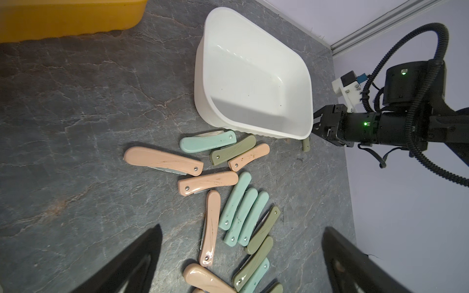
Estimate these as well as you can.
**Question:** Need to move the gripper toward the yellow box at (63, 20) — which way sideways should it go?
A: left B: right
**Answer:** A

**Question:** To get to the yellow box at (63, 20), must the white storage box at (203, 83) move right or left in the picture?
A: right B: left
**Answer:** B

**Question:** If the gripper travels 76 millimeters the way it's pointing, do its fingertips pass the point level with the white storage box at (203, 83)?
A: Yes B: No
**Answer:** B

**Question:** Does pushing the gripper 80 millimeters ahead make its fingertips undershoot the yellow box at (63, 20)?
A: No B: Yes
**Answer:** B

**Question:** If the yellow box at (63, 20) is your reference, is the white storage box at (203, 83) up or down in this image?
A: down B: up
**Answer:** A

